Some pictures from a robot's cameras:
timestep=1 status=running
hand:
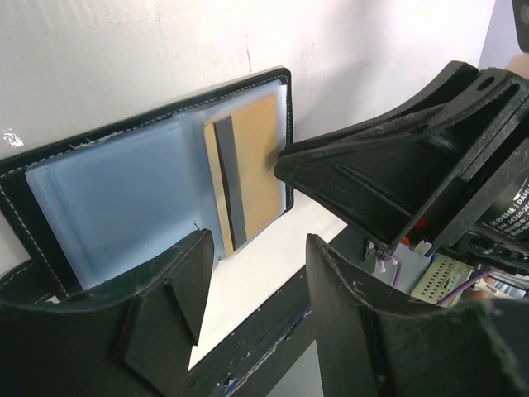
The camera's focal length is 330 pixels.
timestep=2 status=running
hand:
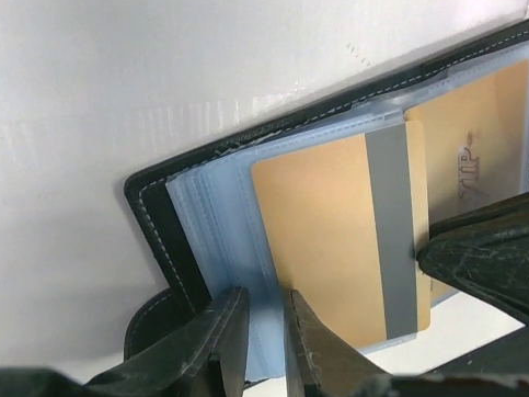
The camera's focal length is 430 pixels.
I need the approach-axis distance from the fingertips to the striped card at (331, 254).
0.4 inches.
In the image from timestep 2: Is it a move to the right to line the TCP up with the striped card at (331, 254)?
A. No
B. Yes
B
